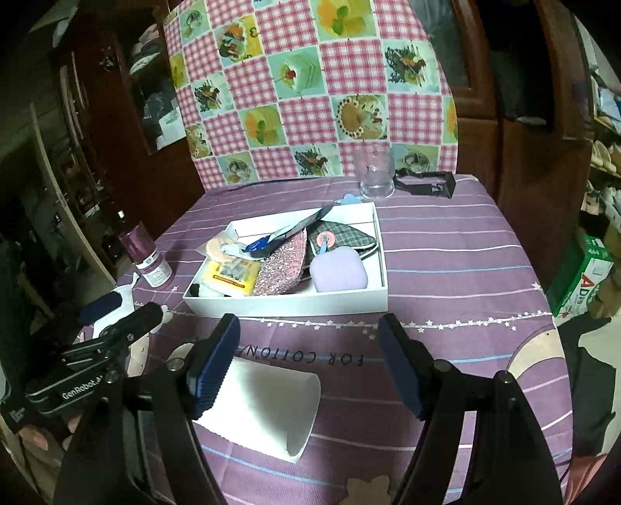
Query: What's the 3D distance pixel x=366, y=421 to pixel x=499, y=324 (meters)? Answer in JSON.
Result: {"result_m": 0.176}
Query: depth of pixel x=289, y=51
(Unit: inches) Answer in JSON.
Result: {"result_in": 14.3}
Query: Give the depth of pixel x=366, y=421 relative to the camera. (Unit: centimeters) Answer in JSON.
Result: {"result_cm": 16.7}
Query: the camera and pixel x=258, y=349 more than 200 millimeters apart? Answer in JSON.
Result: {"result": true}
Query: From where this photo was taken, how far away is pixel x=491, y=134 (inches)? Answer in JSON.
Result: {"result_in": 15.4}
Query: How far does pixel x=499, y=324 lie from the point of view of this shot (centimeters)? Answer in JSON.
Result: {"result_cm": 19.2}
